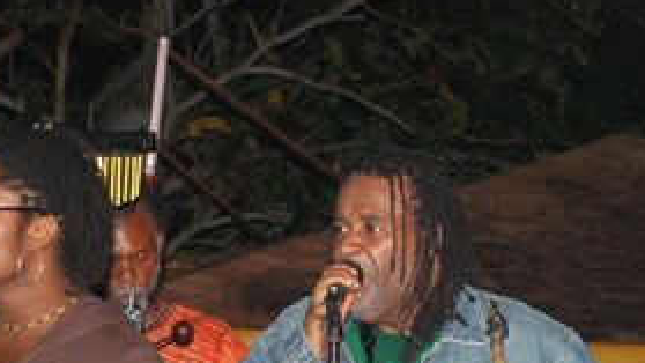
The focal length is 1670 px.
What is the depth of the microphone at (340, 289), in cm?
386.6
